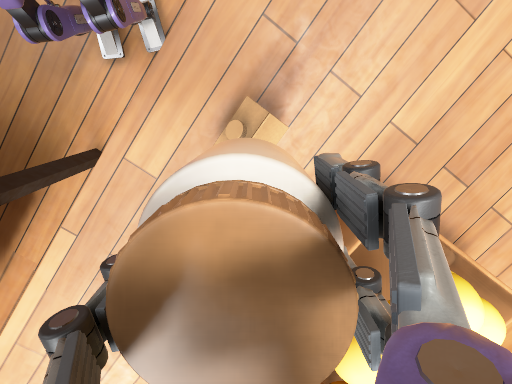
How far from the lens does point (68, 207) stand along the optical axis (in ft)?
4.916

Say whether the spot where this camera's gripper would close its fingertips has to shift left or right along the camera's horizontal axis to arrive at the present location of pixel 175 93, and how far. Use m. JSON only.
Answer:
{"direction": "left", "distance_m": 0.149}

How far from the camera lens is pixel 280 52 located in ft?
1.676

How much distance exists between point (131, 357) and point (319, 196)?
8.4 centimetres

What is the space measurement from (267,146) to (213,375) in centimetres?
10.3

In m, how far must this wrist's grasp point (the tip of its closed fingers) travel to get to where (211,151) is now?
0.051

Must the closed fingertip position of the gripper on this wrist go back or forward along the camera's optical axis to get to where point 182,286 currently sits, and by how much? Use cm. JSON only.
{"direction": "back", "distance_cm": 6.5}

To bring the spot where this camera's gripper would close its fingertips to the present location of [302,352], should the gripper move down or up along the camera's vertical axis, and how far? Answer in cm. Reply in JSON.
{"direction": "down", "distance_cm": 2.3}

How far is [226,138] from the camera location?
1.368ft

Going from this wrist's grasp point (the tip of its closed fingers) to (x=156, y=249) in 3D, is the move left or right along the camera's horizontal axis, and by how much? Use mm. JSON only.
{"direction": "left", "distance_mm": 21}

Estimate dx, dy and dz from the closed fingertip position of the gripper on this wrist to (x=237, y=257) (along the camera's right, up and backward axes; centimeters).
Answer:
(0.2, 0.9, 6.8)

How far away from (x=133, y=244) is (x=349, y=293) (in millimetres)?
63

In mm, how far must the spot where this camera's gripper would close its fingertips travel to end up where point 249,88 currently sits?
447

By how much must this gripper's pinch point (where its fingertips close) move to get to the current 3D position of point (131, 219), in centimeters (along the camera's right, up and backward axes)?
(-27.1, -3.4, -46.6)

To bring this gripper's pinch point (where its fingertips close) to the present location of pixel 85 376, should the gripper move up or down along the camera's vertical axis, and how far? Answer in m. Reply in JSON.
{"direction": "down", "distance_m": 0.026}

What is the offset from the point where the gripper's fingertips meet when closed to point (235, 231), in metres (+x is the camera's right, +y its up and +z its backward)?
(0.001, 0.016, 0.070)

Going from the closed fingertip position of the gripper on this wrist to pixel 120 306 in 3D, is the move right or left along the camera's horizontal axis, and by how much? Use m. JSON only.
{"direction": "left", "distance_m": 0.033}

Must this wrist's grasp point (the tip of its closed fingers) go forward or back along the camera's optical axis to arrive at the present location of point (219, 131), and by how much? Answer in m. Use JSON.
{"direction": "forward", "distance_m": 0.410}

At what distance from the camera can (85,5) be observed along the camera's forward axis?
744mm

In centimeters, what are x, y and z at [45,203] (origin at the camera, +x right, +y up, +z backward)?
(-114.4, -6.2, -148.9)
